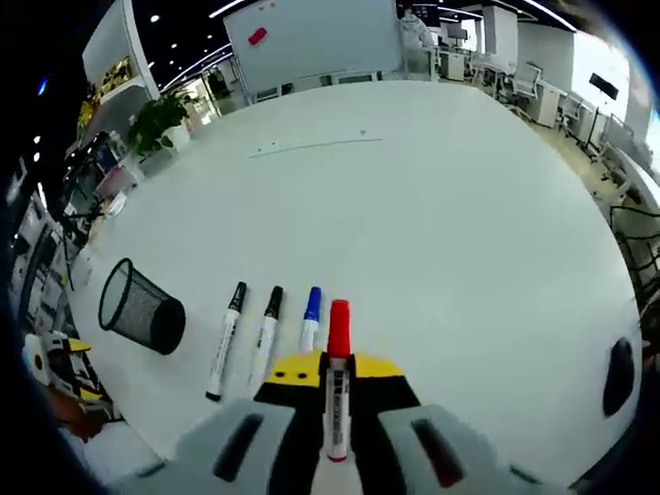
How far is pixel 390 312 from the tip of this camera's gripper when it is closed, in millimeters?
58

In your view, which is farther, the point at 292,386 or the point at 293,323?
the point at 293,323

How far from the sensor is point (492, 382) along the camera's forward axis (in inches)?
4.71

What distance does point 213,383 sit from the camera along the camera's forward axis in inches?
5.81

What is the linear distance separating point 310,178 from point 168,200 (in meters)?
0.398

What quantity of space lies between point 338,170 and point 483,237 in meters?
0.219

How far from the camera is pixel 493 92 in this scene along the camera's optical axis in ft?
7.706

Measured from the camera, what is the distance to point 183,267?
0.842 ft

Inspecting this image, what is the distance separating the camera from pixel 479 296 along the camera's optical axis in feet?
0.547

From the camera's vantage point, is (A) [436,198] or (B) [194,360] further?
(A) [436,198]

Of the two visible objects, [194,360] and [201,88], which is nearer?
[194,360]

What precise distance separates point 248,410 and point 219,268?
0.760 feet

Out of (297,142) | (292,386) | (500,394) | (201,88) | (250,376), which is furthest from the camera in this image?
(201,88)

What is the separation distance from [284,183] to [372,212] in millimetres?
156

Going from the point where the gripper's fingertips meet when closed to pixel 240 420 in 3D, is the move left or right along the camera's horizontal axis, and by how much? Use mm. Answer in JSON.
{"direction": "left", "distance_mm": 41}

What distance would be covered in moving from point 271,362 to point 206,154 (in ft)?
2.060

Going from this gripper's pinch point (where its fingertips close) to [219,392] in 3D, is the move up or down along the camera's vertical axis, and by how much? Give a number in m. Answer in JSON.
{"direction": "down", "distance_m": 0.078}

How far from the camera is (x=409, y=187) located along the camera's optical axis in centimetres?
26.4

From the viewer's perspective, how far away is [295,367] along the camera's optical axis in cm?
8.1

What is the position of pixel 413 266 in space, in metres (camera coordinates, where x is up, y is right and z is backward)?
(-0.018, 0.068, -0.199)

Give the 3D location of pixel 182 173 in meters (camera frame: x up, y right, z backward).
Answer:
(0.221, -0.474, -0.490)

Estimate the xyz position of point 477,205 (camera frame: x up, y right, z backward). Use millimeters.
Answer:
(53, 169, -227)

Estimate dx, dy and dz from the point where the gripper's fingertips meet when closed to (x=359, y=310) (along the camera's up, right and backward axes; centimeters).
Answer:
(0.1, 0.4, -5.5)

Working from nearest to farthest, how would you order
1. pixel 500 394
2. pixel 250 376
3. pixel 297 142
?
pixel 500 394, pixel 250 376, pixel 297 142

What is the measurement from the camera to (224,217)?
11.85 inches

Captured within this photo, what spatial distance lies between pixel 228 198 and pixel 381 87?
2.149 feet

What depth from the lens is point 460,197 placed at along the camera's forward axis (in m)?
0.239
